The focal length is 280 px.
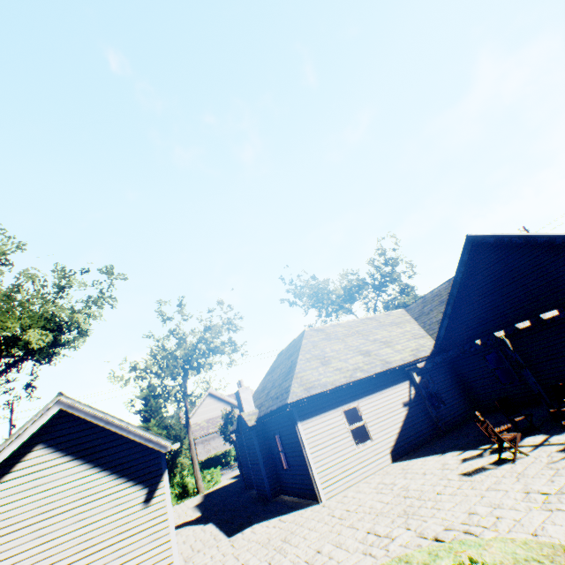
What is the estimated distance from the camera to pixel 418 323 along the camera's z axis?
20328 millimetres

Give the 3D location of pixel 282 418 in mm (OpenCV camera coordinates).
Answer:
(19, 5891, 12281)

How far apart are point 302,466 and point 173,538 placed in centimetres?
493

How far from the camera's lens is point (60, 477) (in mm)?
8000

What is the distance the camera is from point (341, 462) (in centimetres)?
1097

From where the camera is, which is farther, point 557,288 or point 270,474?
point 270,474

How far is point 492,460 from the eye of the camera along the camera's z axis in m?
8.23

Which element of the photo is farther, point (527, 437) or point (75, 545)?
point (527, 437)

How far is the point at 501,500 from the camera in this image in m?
6.01

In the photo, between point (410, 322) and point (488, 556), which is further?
point (410, 322)

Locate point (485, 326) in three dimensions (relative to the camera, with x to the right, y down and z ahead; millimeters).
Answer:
(10090, 2167, 14008)

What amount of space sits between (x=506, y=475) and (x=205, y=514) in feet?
48.1

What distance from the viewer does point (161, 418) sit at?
1638 inches

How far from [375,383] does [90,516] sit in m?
11.3

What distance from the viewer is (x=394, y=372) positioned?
14117mm

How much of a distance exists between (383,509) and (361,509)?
81 cm

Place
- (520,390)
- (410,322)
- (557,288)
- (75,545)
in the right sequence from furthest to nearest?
(410,322)
(520,390)
(557,288)
(75,545)

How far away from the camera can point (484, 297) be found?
14.0 meters

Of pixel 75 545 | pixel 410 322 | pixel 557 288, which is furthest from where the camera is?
pixel 410 322

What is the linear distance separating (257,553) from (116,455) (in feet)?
16.4

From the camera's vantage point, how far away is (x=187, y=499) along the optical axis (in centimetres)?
2238

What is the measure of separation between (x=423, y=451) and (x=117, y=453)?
37.4 feet

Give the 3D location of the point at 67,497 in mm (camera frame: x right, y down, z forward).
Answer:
(-5969, 5969, 7844)
